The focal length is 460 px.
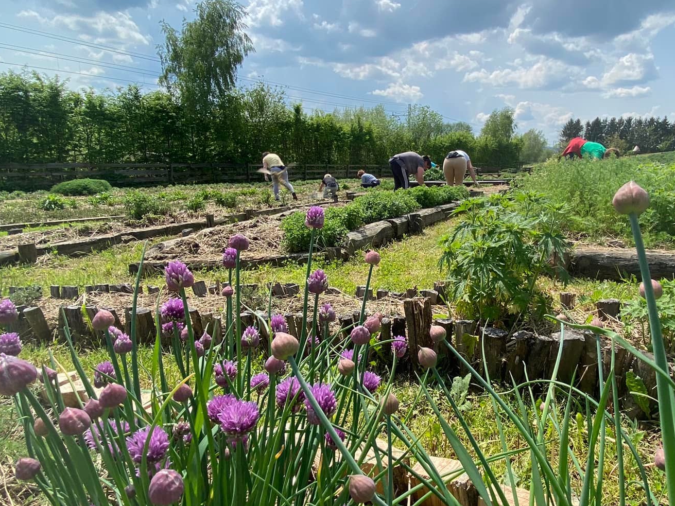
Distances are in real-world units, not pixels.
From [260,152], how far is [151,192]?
13476mm

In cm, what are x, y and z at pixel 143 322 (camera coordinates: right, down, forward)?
(-130, 47, 334)

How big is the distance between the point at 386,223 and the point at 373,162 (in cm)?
2745

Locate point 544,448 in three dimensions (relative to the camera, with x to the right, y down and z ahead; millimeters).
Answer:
(388, 364, 827)

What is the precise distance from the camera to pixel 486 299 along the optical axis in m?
2.91

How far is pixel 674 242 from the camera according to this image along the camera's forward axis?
5.04 meters

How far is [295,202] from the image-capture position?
1216 centimetres

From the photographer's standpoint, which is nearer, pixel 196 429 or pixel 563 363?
pixel 196 429

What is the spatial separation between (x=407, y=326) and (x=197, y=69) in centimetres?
2745

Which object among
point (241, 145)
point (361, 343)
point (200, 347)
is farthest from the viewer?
point (241, 145)

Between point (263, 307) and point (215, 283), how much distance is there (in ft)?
4.78

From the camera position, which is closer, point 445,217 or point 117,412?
point 117,412

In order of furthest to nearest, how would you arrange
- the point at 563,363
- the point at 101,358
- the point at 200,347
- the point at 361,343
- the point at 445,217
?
the point at 445,217
the point at 101,358
the point at 563,363
the point at 200,347
the point at 361,343

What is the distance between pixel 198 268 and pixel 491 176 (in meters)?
28.3

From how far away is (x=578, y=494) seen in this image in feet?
5.08

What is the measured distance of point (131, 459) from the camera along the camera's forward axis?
1.01 m

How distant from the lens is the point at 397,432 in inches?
34.7

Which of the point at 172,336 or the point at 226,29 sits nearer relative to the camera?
the point at 172,336

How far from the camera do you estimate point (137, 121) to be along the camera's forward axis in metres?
24.1

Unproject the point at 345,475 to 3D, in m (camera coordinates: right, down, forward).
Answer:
(0.03, 0.57, 1.20)

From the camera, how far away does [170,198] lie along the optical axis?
449 inches

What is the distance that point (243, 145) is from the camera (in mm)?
27642

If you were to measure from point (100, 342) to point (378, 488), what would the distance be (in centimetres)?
249
